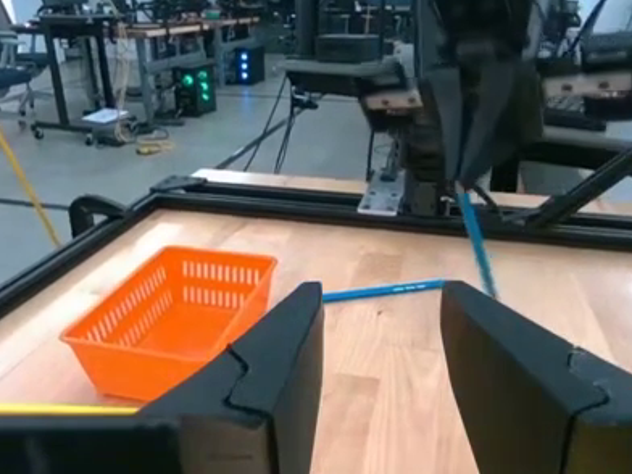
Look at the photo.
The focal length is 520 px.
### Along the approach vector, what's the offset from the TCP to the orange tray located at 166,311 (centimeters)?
32.0

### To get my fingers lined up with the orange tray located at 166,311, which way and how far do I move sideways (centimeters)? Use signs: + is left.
+16.9

